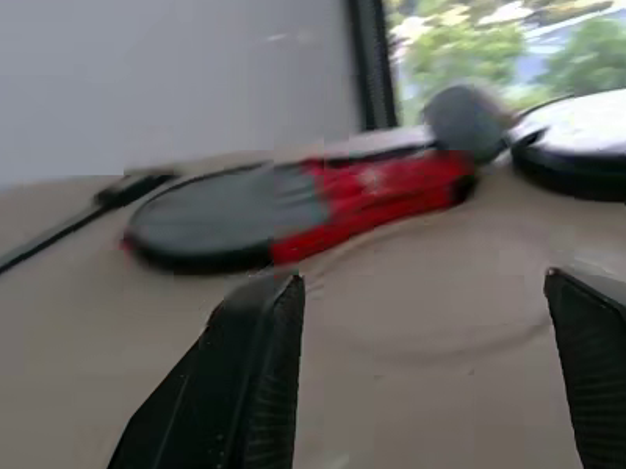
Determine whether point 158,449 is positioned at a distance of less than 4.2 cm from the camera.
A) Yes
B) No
B
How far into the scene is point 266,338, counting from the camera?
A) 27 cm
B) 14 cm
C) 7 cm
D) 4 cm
C
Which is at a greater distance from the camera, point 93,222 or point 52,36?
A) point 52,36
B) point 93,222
A
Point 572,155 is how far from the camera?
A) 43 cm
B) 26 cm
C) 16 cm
A
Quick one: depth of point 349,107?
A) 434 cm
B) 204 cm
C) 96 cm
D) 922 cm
C
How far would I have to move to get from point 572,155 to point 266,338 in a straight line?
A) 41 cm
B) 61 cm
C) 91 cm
A
